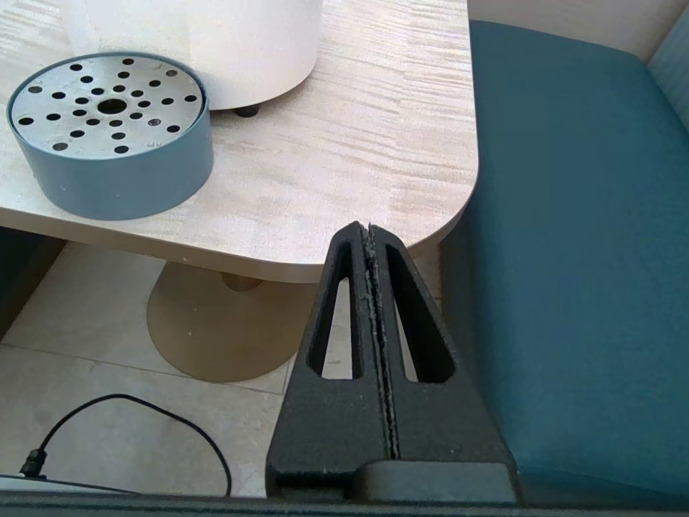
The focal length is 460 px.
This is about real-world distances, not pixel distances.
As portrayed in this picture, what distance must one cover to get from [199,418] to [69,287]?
0.46 metres

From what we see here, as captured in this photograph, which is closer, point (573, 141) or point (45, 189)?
point (45, 189)

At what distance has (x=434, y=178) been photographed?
0.36m

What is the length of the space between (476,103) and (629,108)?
0.35 metres

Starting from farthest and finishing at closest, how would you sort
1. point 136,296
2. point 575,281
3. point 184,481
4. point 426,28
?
1. point 136,296
2. point 184,481
3. point 575,281
4. point 426,28

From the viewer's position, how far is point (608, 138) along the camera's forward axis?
3.148 ft

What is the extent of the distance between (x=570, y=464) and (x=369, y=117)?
1.548 feet

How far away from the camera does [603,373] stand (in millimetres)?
620

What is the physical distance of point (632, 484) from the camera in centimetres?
56.0

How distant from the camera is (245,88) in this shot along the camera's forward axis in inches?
13.84

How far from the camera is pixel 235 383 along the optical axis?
0.97m

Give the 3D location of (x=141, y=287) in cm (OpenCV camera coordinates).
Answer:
(-48.5, 7.0, 108.1)

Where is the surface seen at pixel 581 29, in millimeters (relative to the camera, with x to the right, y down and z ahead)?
(607, -588, 1207)

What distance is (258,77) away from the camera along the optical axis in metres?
0.35

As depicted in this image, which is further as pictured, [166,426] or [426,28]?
[166,426]

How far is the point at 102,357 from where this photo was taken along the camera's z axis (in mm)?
964

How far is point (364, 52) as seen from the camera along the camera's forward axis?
466 mm

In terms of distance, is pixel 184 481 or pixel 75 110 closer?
pixel 75 110

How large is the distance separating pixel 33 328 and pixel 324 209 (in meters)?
0.96

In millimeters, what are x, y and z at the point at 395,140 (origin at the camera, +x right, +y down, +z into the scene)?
(41, -97, 384)

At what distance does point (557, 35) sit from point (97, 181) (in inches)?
51.17

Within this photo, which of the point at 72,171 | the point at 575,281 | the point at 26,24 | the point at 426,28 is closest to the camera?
the point at 72,171

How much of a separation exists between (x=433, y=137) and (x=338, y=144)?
85 millimetres
